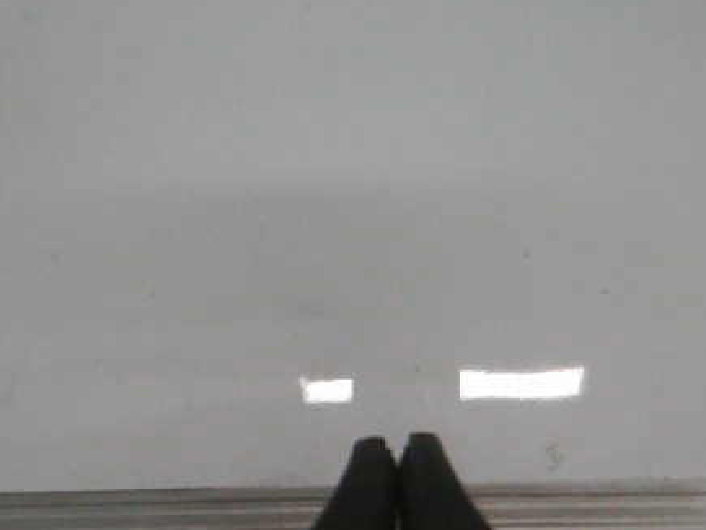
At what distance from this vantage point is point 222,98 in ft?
0.567

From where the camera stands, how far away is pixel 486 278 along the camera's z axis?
0.167 meters

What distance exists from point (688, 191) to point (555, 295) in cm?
3.6

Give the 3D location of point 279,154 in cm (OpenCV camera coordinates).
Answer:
(-1.6, -2.4, 17.1)

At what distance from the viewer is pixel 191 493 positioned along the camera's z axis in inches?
6.50

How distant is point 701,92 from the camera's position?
167mm

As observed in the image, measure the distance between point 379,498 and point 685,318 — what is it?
0.099m

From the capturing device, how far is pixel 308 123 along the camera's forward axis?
0.172 metres

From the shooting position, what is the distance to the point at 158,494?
0.541 ft

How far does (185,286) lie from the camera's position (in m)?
0.170

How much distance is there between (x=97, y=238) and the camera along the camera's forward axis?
172 mm

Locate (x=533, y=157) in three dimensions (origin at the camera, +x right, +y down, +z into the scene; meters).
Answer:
(0.039, -0.023, 0.168)

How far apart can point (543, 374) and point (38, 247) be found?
109mm

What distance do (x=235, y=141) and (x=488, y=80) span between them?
0.055m

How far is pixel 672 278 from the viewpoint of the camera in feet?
0.541

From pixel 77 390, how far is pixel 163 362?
0.061 feet

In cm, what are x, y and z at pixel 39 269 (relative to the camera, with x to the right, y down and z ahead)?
(-6.5, 0.1, 17.2)
